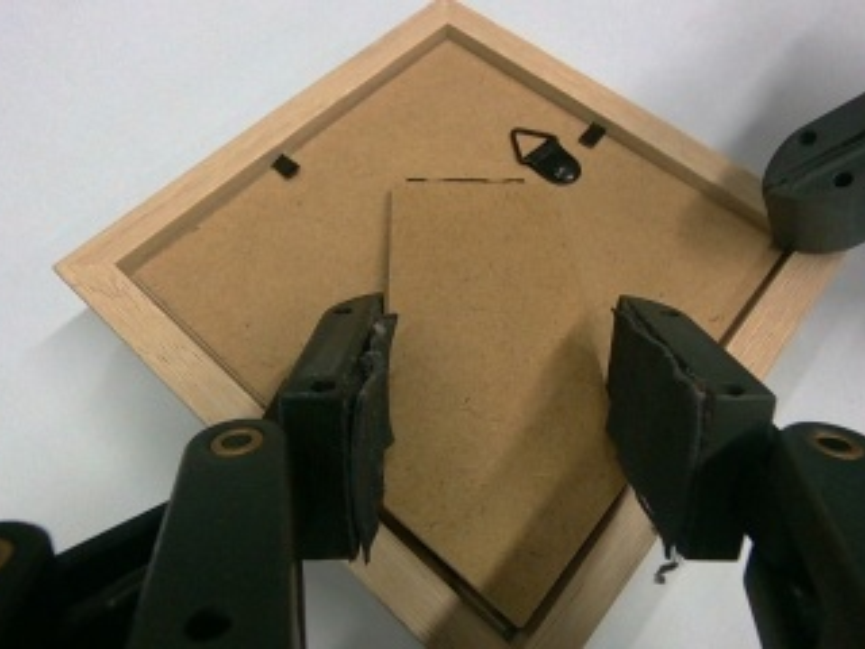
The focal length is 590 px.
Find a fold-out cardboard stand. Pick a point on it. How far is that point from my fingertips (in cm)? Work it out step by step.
Where the fingertips would meet: at (496, 363), depth ~ 11.4 cm
Fold-out cardboard stand: at (482, 393), depth ~ 9.5 cm
Ahead = object depth - fingertip depth = 9.5 - 11.4 = -1.9 cm
Right of the fingertips ~ -0.4 cm
Down from the fingertips ~ 0.4 cm
Total distance = sqrt(ahead**2 + right**2 + down**2) = sqrt((-1.9)**2 + (-0.4)**2 + 0.4**2) = 2.0 cm
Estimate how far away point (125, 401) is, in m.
0.136
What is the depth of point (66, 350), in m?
0.142
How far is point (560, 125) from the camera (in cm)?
14.3
